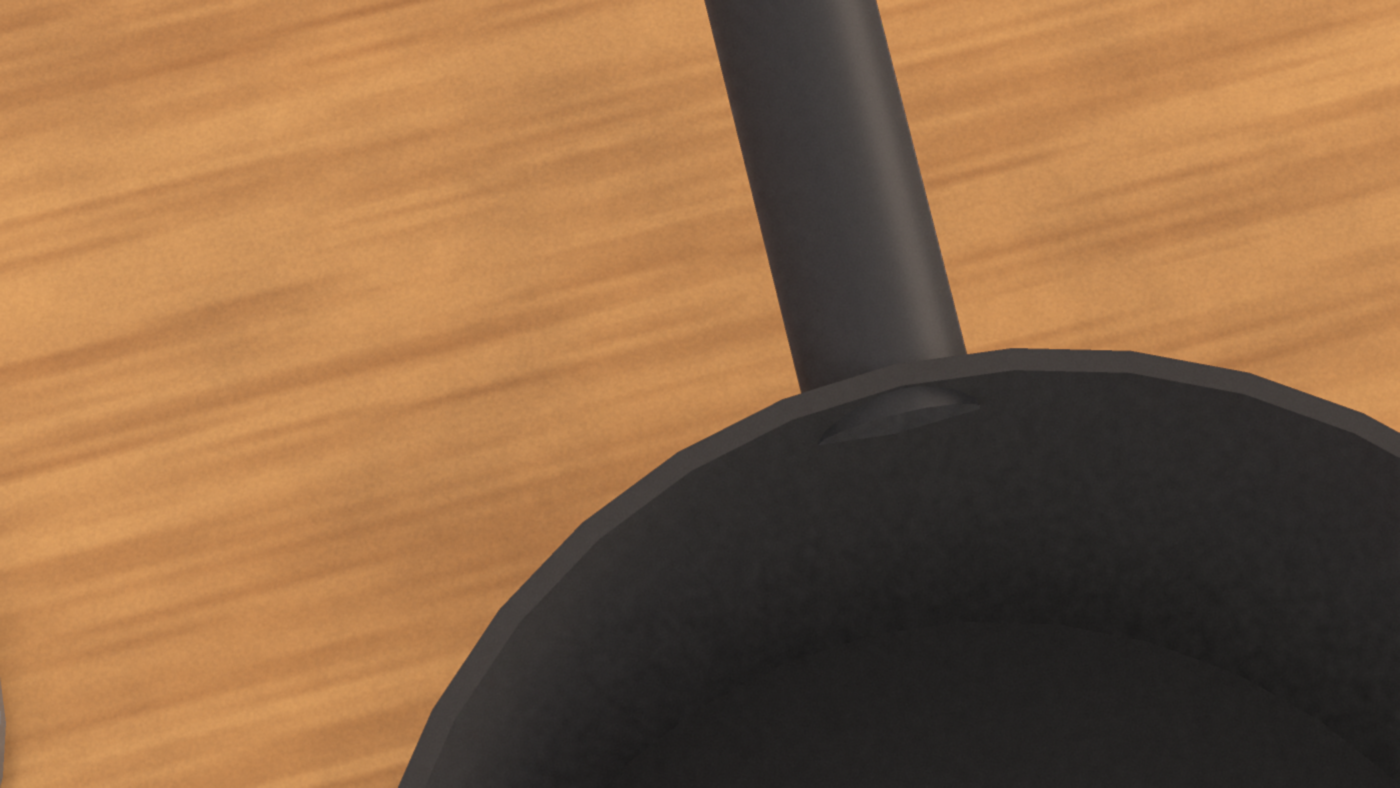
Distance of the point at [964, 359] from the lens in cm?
41.9 centimetres

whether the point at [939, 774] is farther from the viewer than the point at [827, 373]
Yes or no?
yes

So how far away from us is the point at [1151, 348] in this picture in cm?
52.2 centimetres

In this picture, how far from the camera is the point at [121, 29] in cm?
54.4 centimetres

